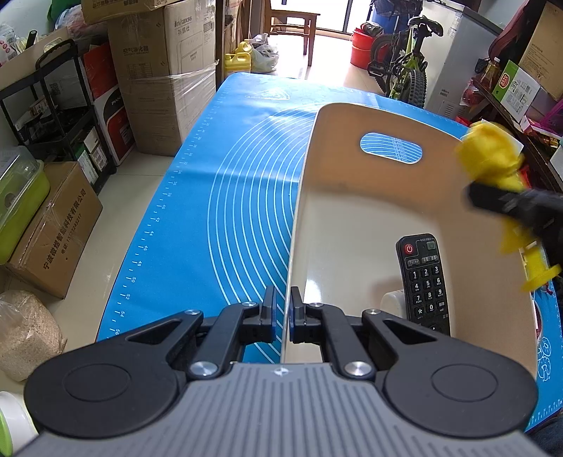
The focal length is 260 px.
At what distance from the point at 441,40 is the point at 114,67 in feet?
5.260

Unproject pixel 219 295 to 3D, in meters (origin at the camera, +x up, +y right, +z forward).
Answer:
(-0.063, -0.061, 0.241)

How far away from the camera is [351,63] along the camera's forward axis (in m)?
1.832

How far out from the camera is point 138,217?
80.4 cm

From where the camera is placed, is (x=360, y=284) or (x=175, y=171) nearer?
(x=360, y=284)

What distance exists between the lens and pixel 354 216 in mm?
309

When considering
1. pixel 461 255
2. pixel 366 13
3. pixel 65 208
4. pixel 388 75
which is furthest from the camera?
pixel 366 13

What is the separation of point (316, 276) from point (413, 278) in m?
0.096

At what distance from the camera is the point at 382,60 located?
54.06 inches

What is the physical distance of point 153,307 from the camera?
0.738 ft

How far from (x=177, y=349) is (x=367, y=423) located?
5.2cm

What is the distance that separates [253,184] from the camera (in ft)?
1.070

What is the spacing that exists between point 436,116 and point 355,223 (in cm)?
44.8

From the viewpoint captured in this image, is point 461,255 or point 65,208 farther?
point 65,208

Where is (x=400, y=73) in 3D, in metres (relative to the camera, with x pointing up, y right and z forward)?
(0.591, 0.444, 0.787)

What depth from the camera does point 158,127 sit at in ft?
2.827

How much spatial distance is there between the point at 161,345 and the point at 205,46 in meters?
1.100

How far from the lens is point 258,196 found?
0.316m

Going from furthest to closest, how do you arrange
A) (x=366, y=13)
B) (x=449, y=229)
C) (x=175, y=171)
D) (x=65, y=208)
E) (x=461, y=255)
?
(x=366, y=13) > (x=65, y=208) > (x=175, y=171) > (x=449, y=229) > (x=461, y=255)

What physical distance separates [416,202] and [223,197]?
0.253 m

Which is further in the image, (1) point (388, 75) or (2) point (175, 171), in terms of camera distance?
(1) point (388, 75)

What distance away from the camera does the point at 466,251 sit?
236mm

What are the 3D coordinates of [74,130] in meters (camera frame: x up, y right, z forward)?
(0.333, -0.693, 0.621)
